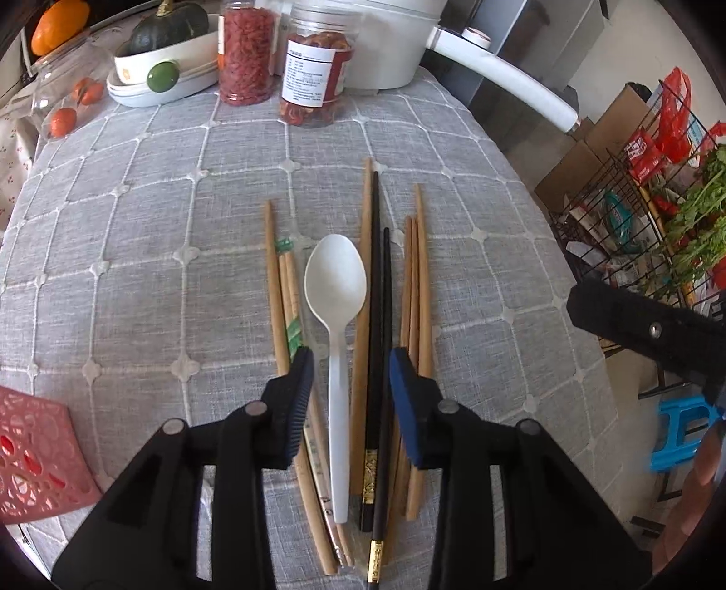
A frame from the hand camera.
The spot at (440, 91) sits 31.2 centimetres from the camera.
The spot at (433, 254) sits 19.3 centimetres from the camera.
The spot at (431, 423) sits 7.2 centimetres from the camera.
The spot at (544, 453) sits 5.1 centimetres from the camera.
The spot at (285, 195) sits 18.7 centimetres from the camera.
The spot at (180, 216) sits 16.2 centimetres from the camera.
